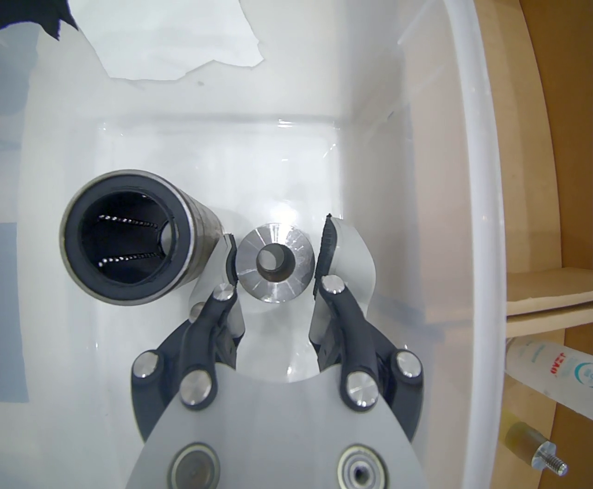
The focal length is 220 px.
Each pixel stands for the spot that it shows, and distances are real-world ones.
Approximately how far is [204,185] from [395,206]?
122 mm

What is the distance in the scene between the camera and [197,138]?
153mm

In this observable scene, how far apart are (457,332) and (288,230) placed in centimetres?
7.7

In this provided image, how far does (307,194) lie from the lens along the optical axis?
0.16 m

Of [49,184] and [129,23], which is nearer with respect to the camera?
[129,23]

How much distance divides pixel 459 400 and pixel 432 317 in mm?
29

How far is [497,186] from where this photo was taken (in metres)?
0.07

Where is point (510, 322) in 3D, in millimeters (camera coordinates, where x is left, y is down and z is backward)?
(-108, 42, -99)

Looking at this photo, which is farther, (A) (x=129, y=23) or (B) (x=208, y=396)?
(A) (x=129, y=23)

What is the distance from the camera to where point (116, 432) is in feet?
0.46

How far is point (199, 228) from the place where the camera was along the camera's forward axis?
0.300 ft

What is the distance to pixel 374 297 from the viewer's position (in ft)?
0.43

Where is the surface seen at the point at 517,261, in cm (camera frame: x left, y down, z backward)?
(-19.5, 2.2, -17.4)

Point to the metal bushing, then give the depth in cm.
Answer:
[276,284], 10.2 cm

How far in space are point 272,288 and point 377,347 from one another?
0.162ft

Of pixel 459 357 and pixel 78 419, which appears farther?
pixel 78 419

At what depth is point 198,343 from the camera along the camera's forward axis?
2.67 inches

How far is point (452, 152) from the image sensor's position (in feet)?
0.24
